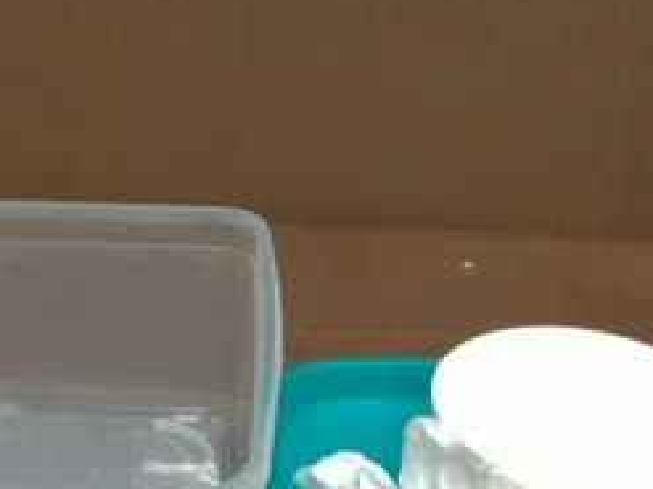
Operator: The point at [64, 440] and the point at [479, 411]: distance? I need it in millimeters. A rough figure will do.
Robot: 178
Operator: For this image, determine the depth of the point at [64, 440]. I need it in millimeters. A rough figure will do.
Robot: 365
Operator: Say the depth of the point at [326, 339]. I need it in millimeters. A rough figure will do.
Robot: 475
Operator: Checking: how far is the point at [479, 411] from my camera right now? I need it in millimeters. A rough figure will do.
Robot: 337
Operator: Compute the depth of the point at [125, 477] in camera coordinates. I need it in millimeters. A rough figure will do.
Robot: 352
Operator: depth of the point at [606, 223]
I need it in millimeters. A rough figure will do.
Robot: 635
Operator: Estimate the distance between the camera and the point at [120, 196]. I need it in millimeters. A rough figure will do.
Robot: 616
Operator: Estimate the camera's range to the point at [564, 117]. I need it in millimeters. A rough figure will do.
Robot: 602
